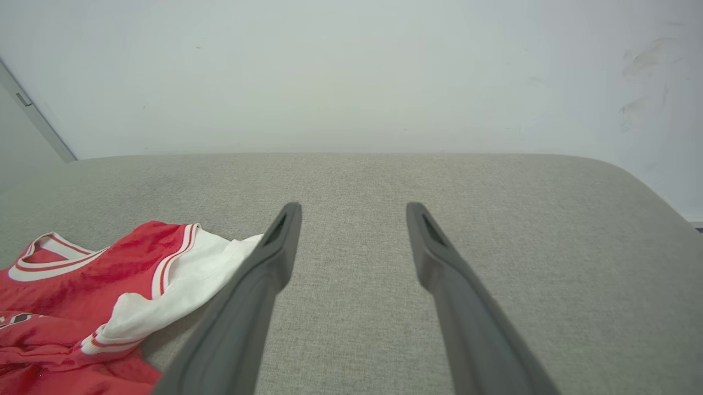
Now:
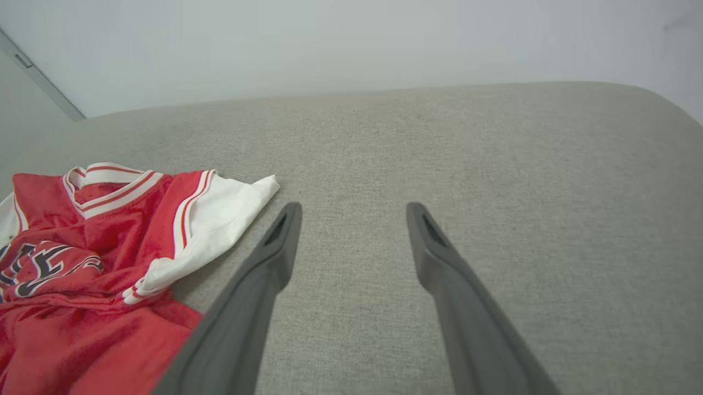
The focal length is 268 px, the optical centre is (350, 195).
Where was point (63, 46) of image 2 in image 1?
[67, 90]
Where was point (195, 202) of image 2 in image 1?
[177, 259]
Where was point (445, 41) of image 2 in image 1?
[428, 112]
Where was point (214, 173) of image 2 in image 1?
[199, 227]
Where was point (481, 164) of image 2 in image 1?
[463, 233]
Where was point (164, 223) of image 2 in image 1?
[144, 280]
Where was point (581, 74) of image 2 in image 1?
[551, 146]
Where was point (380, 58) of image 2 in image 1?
[370, 124]
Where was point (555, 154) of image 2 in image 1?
[530, 225]
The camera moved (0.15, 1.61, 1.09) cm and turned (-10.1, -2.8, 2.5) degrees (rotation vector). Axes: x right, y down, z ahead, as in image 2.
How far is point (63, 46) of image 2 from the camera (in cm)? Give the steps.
In image 1: (67, 90)
Lens distortion: too large to triangulate
Depth by eye ≈ 59.1 cm
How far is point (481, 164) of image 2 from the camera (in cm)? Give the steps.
In image 1: (463, 233)
Lens distortion: small
Without the rotation = (463, 233) rotated by (10.1, 2.8, -2.5) degrees = (478, 181)
Parallax in y = 181 - 164 = 17 px
Pixels from centre = 181 - 195 = -14 px
Depth = (focal length * move down - pixels from centre * move ahead) / parallax = (268 * 1.61 - (-14) * 1.09) / 17 = (431.48 - (-15.26)) / 17 = 446.74 / 17 = 26.3 cm
